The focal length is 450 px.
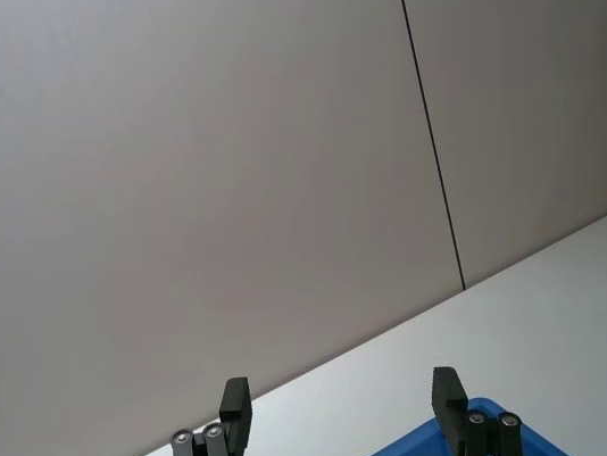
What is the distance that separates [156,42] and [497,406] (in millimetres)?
470

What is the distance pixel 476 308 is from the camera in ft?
2.009

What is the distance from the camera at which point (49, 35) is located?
43.8cm

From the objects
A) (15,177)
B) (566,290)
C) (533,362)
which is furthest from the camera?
(566,290)

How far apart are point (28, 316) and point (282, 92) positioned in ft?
1.185

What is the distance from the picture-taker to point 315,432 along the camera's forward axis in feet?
1.576

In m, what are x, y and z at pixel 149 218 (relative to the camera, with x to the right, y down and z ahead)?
(-0.167, -0.010, 0.492)

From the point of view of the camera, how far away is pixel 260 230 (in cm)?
53.7

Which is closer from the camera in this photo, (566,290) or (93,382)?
(93,382)

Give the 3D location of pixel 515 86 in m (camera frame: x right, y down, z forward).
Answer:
(0.306, -0.203, 0.638)

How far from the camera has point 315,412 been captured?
0.512 meters

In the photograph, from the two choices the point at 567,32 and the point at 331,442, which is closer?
the point at 331,442

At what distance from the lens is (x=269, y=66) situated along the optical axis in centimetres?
51.5

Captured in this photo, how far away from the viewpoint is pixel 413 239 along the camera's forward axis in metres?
0.617

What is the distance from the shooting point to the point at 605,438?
376mm

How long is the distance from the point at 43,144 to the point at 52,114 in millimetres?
32

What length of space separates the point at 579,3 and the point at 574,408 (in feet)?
1.902

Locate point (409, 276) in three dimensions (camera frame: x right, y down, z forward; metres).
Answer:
(0.149, 0.069, 0.625)

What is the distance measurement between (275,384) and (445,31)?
511mm

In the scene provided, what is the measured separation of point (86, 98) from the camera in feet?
1.495

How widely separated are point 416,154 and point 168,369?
411 millimetres

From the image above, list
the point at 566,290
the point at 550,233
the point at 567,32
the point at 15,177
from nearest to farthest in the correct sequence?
the point at 15,177
the point at 566,290
the point at 567,32
the point at 550,233
